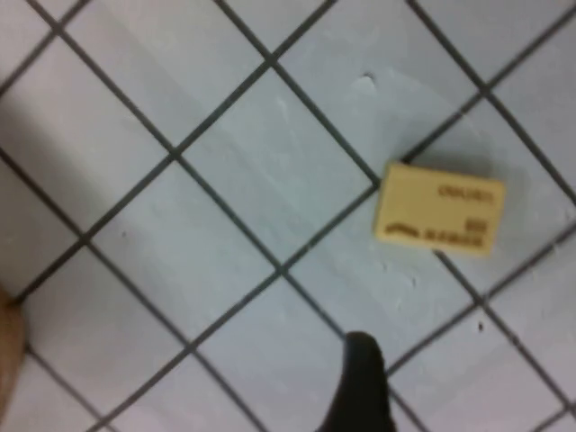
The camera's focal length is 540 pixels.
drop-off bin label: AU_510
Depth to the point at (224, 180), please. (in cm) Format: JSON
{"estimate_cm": 18}
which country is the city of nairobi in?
nairobi is in kenya.
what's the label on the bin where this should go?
the drop-off bin label is AU_510.
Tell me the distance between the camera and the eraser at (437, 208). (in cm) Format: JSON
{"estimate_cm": 17}
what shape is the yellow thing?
it's roughly rectangular, like a little block.
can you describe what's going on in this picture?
a small yellow item with dark printing on it is lying on pale tiles with dark lines between them. a blurry dark shape pokes in at the bottom, and part of something brownish shows at the left edge. the whole shot is a bit out of focus.
